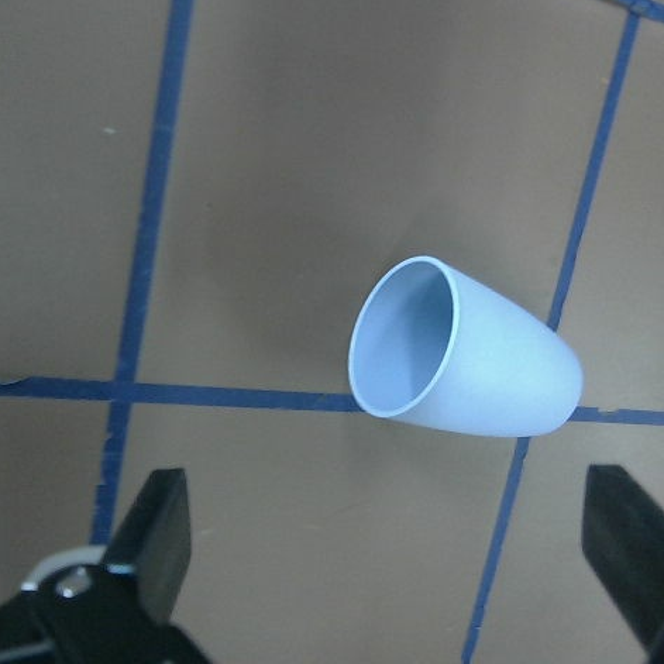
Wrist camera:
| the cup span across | 67mm |
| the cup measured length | 113mm |
